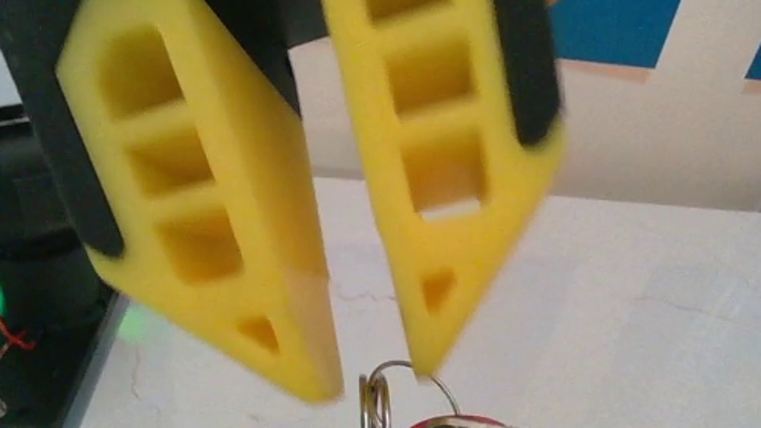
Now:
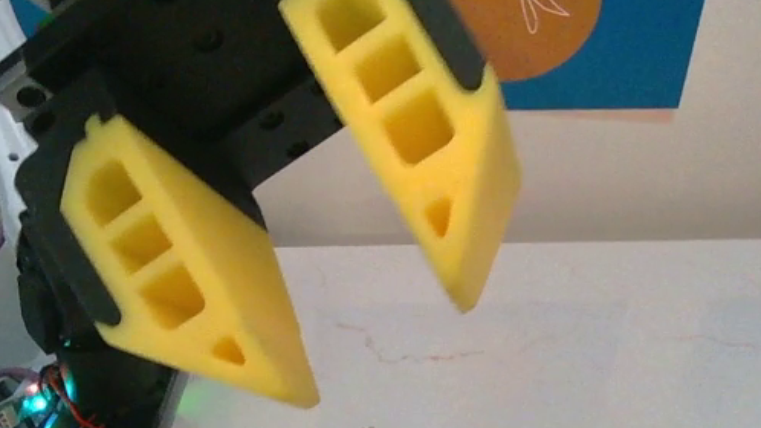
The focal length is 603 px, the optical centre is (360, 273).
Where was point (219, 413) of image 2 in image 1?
[163, 339]
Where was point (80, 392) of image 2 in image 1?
[8, 304]
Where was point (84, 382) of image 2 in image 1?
[14, 295]
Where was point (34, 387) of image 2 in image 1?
out of view
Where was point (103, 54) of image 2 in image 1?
moved
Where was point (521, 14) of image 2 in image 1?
out of view
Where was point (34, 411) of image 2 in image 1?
out of view
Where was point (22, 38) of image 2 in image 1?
out of view
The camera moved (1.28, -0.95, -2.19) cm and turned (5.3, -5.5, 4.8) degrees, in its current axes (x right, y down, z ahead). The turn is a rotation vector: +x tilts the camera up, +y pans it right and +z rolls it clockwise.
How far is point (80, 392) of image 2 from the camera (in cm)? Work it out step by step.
Match in image 1: (8, 304)
Lens distortion: small
Corrected for the turn = (8, 304) rotated by (-5.3, 5.5, -4.8) degrees = (84, 383)
Disparity in y = 383 - 392 = -9 px, too small to triangulate
Depth ≈ 39.7 cm
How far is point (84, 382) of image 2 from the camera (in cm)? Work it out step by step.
Match in image 1: (14, 295)
Lens distortion: small
Corrected for the turn = (14, 295) rotated by (-5.3, 5.5, -4.8) degrees = (89, 374)
Disparity in y = 374 - 382 = -8 px, too small to triangulate
Depth ≈ 39.1 cm
